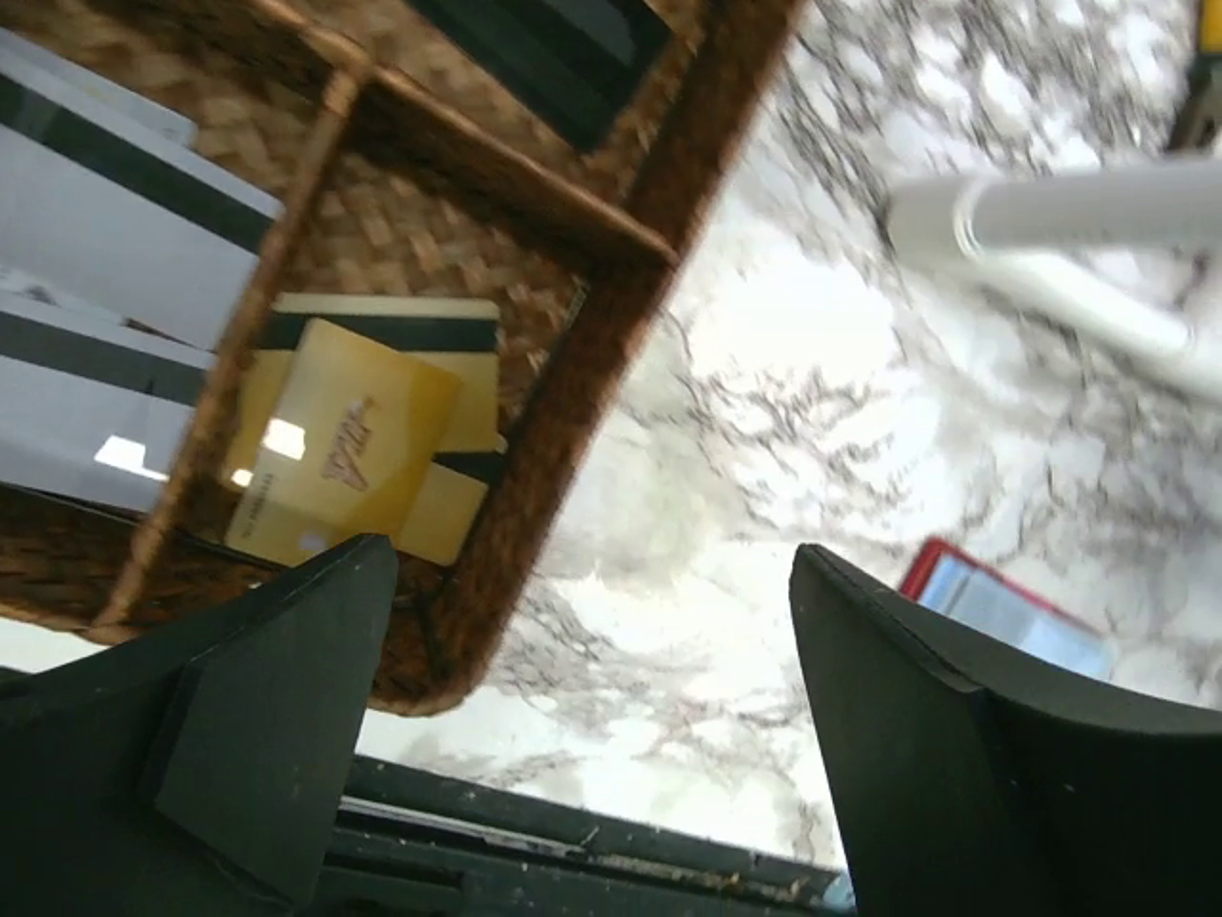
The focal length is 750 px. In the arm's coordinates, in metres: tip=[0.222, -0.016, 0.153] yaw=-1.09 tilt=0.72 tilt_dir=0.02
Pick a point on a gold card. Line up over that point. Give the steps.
Gold card: pixel (344, 449)
Going straight down, the gripper lands at: (466, 436)
Error right in the image ~ -0.042 m
Error up in the image ~ -0.002 m
Image right, in the arm's axes = (cos(yaw), sin(yaw)) = (cos(-1.09), sin(-1.09)) = (0.462, -0.887)
Image up, in the arm's axes = (-sin(yaw), cos(yaw)) = (0.887, 0.462)
Move = error right * image right + error up * image up = -0.042 * (0.462, -0.887) + (-0.002) * (0.887, 0.462) = (-0.021, 0.036) m
New position = tip + move = (0.222, -0.016) + (-0.021, 0.036) = (0.201, 0.020) m
Length of the move = sqrt((-0.021)**2 + 0.036**2) = 0.042 m
Lined up to begin with (within 0.02 m)? 0.042 >= 0.02, so no
